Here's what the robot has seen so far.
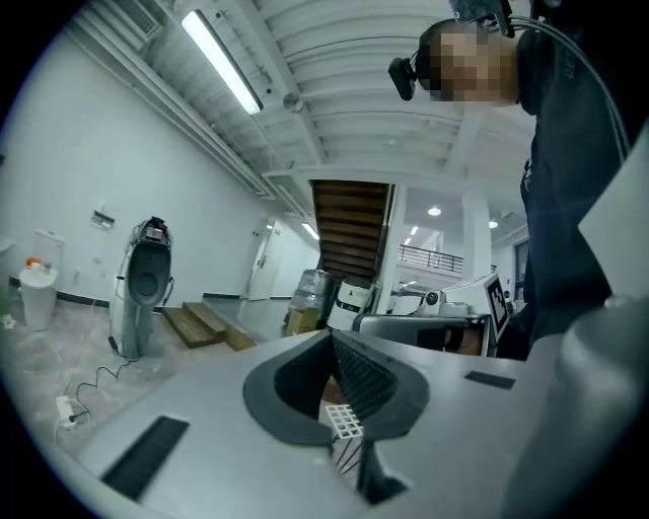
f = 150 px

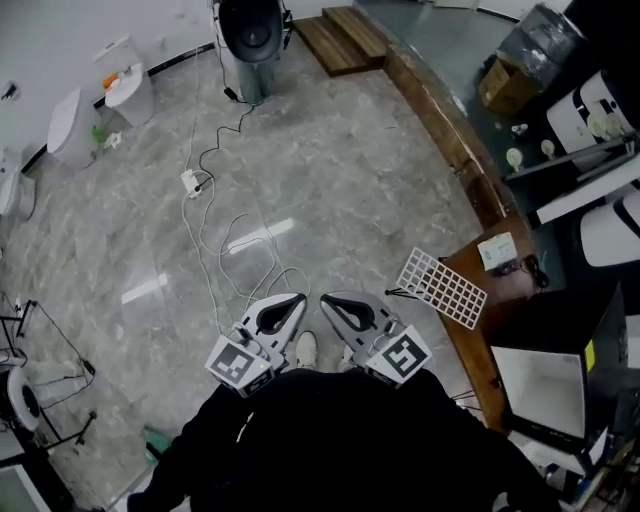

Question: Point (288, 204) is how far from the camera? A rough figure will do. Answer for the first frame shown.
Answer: 3.2 m

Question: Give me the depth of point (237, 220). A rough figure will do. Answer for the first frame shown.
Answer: 2.7 m

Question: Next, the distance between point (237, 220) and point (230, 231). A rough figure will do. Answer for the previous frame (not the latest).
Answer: 0.3 m

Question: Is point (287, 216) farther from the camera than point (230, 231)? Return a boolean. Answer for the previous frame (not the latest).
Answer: True

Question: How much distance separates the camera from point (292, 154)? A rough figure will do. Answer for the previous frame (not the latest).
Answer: 2.1 m

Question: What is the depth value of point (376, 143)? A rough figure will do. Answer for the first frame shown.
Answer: 1.6 m

